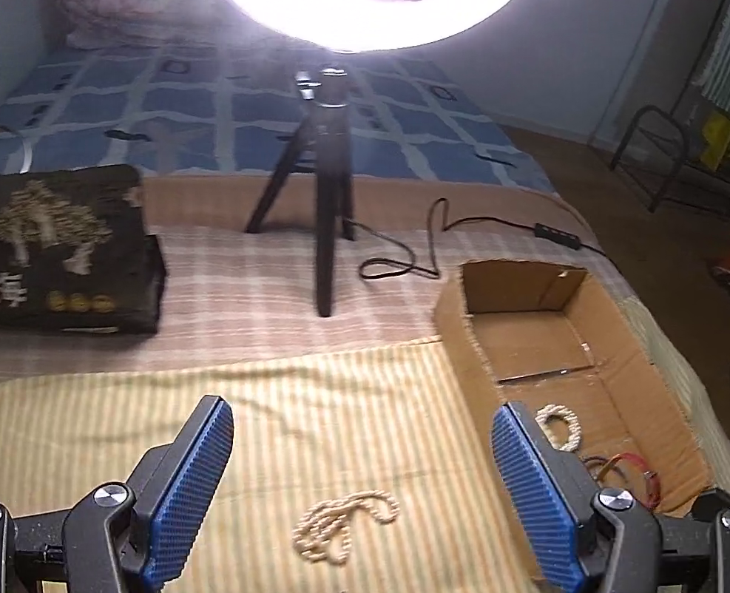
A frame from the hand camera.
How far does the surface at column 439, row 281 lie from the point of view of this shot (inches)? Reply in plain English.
The depth of the surface at column 439, row 281 is 18.2 in.
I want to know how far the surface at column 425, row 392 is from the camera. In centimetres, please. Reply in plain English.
Seen from the camera, the surface at column 425, row 392 lies at a depth of 35.8 cm.
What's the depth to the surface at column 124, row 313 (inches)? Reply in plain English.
From the lens, the surface at column 124, row 313 is about 12.1 in away.
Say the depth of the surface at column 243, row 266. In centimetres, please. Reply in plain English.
The camera is separated from the surface at column 243, row 266 by 41.5 cm.
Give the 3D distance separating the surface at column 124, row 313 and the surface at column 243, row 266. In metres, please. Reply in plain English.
The distance separating the surface at column 124, row 313 and the surface at column 243, row 266 is roughly 0.132 m.
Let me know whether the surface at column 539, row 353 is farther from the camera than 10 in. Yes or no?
Yes
